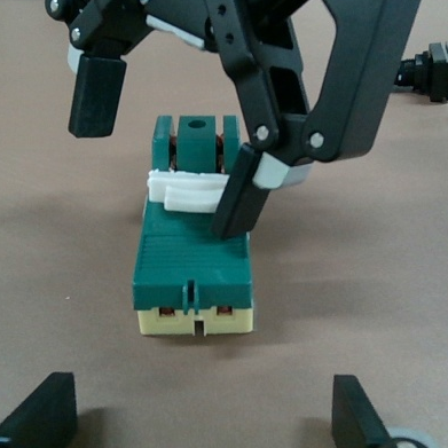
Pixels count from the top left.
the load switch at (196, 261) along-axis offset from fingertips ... 0.7 centimetres
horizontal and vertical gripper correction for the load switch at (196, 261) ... 0.2 centimetres left; 5.1 centimetres up
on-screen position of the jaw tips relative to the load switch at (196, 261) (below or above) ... below
